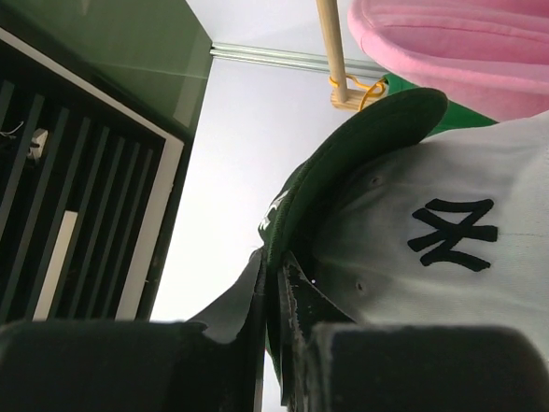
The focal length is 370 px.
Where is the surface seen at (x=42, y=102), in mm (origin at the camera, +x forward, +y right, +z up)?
(1638, -1048, 469)

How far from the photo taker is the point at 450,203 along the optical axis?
15.7cm

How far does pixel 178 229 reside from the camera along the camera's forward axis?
0.95m

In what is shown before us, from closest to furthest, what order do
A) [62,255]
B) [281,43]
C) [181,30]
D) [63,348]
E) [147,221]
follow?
[63,348] → [281,43] → [181,30] → [62,255] → [147,221]

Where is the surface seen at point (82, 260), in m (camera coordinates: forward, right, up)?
(2.113, -1.114, -0.314)

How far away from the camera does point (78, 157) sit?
1880mm

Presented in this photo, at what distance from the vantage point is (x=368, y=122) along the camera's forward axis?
0.15 meters

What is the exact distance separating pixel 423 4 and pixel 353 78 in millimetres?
372

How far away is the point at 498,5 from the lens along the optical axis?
38.3 cm

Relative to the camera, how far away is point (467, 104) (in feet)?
0.96

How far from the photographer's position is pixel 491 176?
0.501 feet

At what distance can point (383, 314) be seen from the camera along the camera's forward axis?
0.521 ft

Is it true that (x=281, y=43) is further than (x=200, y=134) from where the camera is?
No

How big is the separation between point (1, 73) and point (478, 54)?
1.73 metres

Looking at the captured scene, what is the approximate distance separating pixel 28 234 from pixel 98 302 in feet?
2.52

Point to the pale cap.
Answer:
(459,248)

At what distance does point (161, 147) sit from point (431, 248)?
2572 mm

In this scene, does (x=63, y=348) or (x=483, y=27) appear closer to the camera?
(x=63, y=348)
